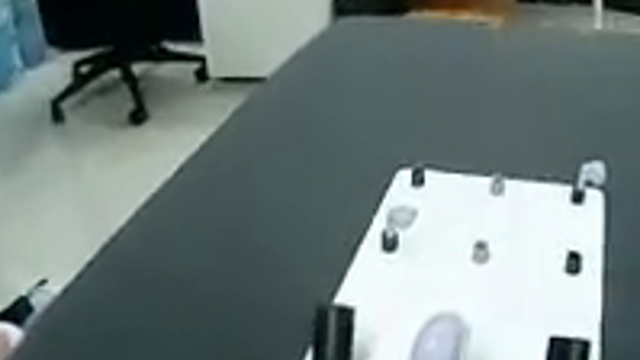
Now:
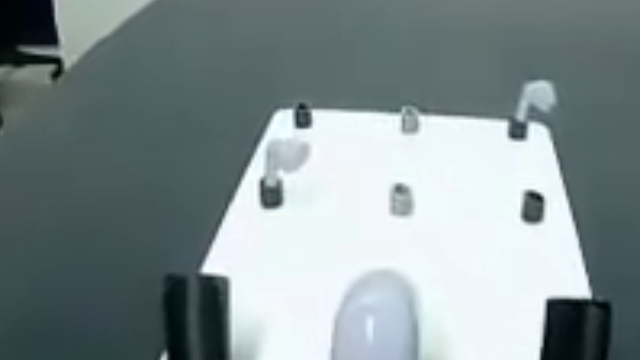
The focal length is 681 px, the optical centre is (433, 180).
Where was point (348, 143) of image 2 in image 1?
[449, 203]
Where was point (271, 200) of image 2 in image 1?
[389, 247]
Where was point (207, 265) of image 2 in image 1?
[339, 297]
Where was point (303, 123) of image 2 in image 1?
[418, 182]
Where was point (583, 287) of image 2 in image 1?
[594, 326]
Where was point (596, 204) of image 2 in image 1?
[634, 258]
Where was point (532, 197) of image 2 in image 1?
[573, 256]
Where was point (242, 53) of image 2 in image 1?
[375, 110]
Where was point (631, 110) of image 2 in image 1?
out of view
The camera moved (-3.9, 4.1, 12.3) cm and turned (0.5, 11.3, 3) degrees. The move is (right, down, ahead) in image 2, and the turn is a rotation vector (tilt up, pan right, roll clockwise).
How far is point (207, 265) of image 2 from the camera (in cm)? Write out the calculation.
Same point in image 1: (339, 297)
Lens distortion: too large to triangulate
Depth ≈ 27.0 cm
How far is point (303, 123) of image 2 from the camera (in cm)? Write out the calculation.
Same point in image 1: (418, 182)
Lens distortion: small
Without the rotation = (418, 182) rotated by (-0.5, -11.3, -3) degrees = (282, 192)
Shift in y = 192 − 123 = 69 px
Pixels from centre = 192 − 180 = 12 px
Depth = (focal length × move down − pixels from centre × move ahead) / shift = (681 × 4.1 − 12 × 12.3) / 69 = (2792.1 − 147.6) / 69 = 2644.5 / 69 = 38.3 cm
